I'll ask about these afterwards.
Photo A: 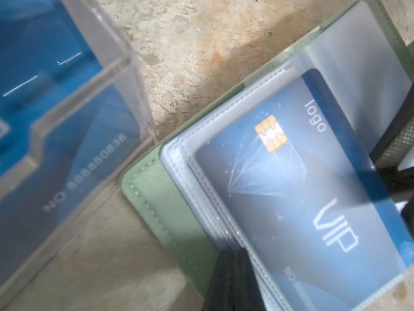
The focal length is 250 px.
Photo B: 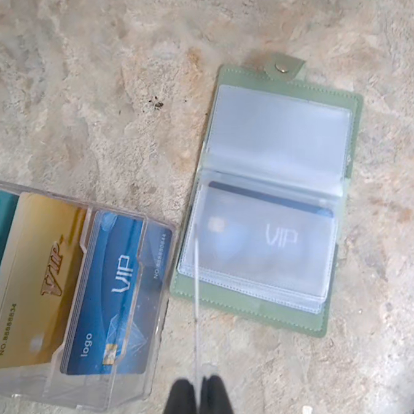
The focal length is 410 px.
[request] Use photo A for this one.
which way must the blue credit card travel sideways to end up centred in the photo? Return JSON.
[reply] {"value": "left"}
